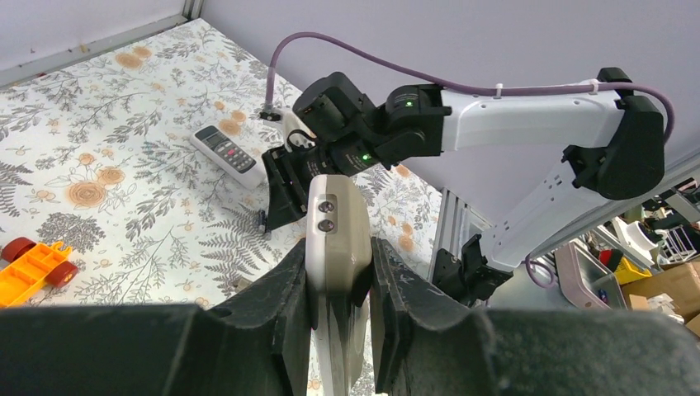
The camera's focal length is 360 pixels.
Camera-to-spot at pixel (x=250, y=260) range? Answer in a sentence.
The spot at pixel (x=250, y=260) is at a depth of 20.4 inches.
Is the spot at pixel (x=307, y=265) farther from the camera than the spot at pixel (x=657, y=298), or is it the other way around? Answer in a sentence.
Of the spot at pixel (x=307, y=265) and the spot at pixel (x=657, y=298), the more remote from the camera is the spot at pixel (x=657, y=298).
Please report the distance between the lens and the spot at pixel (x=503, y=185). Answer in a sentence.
From where the picture was taken, the spot at pixel (x=503, y=185) is about 34.3 inches away.
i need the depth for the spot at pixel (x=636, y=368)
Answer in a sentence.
From the look of it, the spot at pixel (x=636, y=368) is 1.2 inches from the camera.
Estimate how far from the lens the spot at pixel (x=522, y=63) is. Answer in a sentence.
The spot at pixel (x=522, y=63) lies at roughly 27.3 inches from the camera.
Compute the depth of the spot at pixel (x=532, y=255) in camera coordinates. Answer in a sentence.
The depth of the spot at pixel (x=532, y=255) is 33.3 inches.
